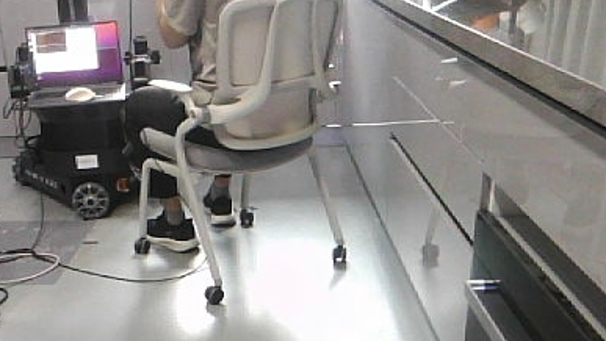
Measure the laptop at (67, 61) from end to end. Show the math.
Actual span ≈ 35.6 cm
Edge pixels: (30, 64), (121, 58)
Apparent span = √((121 − 30)² + (64 − 58)²) = 91 px
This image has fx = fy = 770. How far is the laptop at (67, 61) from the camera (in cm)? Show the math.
Depth = focal length × actual span / apparent span = 770 × 35.6 / 91 = 301.2 cm
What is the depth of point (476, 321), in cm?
151.2
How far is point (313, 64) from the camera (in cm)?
224.5
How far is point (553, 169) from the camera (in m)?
1.104
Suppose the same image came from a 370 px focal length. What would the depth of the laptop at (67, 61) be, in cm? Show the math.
Depth = focal length × actual span / apparent span = 370 × 35.6 / 91 = 144.7 cm
